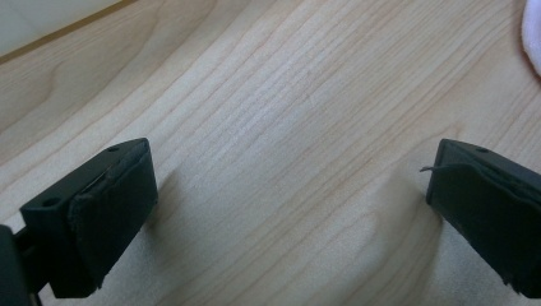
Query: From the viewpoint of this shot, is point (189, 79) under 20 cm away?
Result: Yes
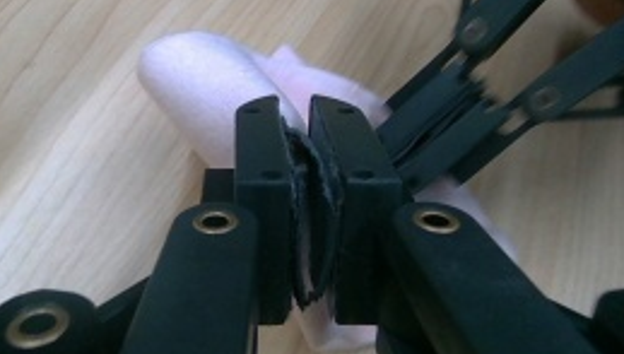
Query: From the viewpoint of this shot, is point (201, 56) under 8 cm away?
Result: No
